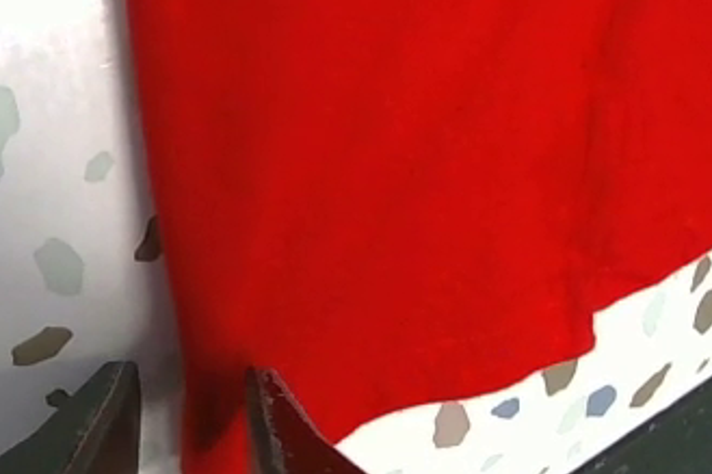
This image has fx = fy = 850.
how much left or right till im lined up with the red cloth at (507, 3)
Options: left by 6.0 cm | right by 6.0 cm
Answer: right by 6.0 cm
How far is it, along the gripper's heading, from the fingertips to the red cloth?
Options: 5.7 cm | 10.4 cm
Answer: 5.7 cm
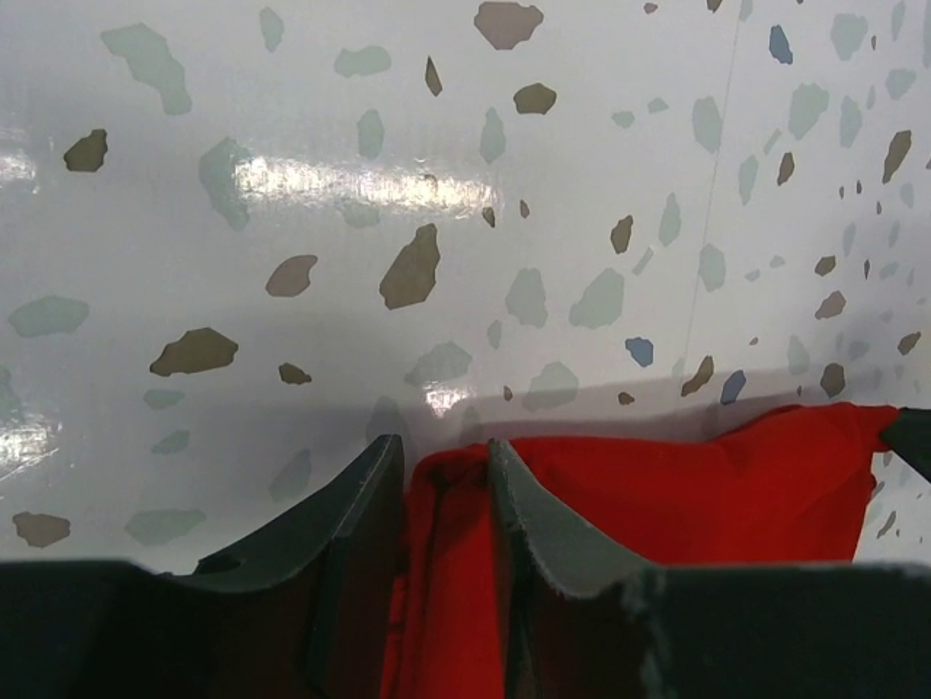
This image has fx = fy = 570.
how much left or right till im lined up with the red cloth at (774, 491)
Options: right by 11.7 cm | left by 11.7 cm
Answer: right by 11.7 cm
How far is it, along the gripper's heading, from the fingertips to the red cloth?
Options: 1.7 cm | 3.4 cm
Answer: 1.7 cm
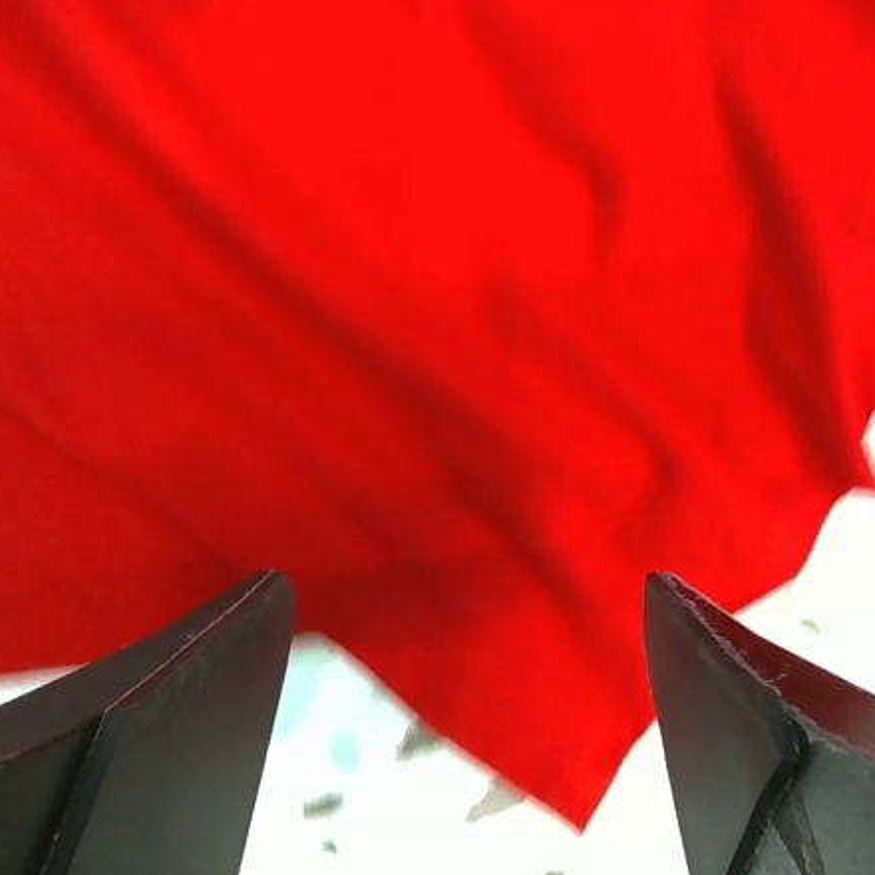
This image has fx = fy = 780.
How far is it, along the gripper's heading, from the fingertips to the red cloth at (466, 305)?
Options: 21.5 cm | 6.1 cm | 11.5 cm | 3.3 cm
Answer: 6.1 cm
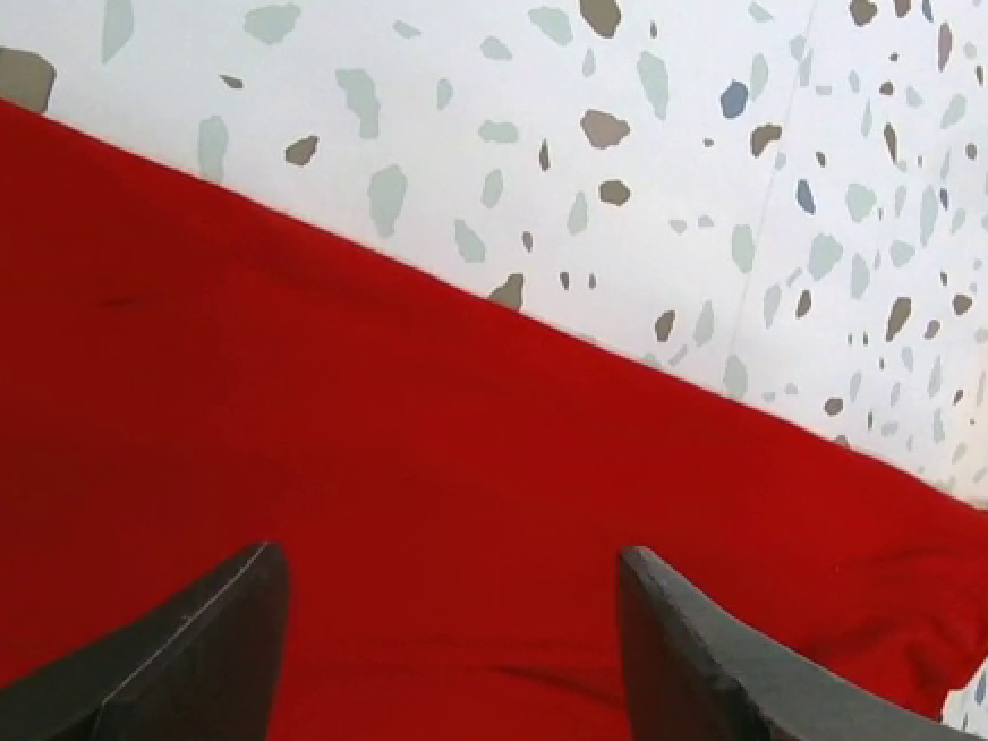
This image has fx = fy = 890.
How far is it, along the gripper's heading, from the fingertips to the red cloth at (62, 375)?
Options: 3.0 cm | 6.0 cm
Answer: 6.0 cm
